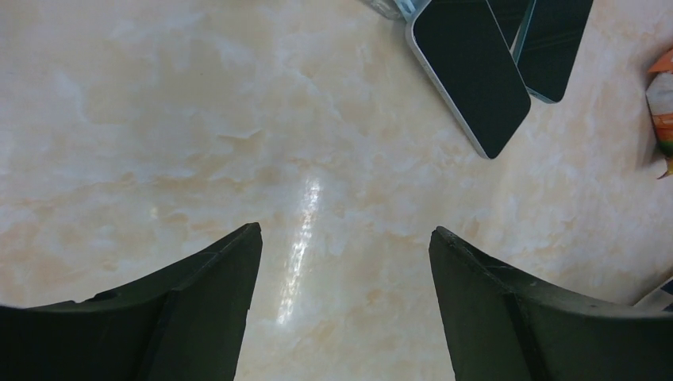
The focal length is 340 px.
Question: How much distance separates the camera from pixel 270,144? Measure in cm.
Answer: About 22.9 cm

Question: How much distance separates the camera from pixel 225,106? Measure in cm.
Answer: About 21.4 cm

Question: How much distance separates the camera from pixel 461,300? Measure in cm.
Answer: About 10.8 cm

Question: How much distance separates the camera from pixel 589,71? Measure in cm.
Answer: About 35.2 cm

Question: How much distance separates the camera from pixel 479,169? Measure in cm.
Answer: About 30.7 cm

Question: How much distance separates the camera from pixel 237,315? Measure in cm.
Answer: About 11.8 cm

